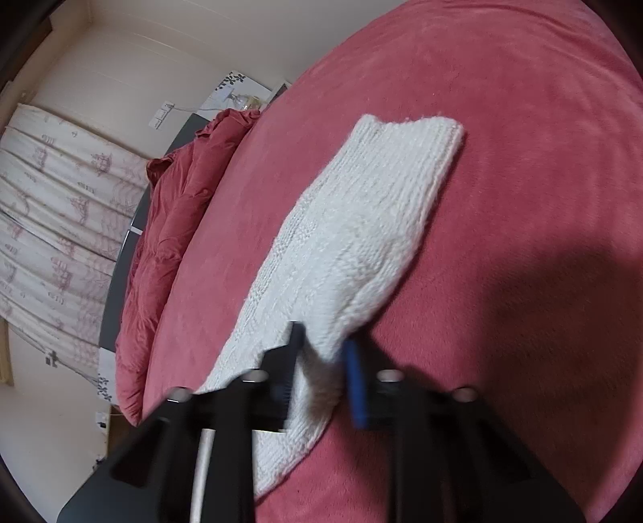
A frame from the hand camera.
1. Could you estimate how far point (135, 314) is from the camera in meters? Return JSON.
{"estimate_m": 0.851}
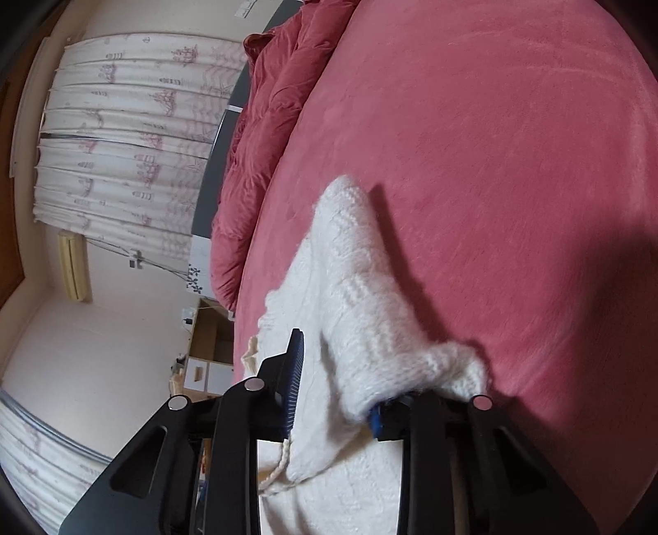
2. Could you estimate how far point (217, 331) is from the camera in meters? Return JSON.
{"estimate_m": 2.189}
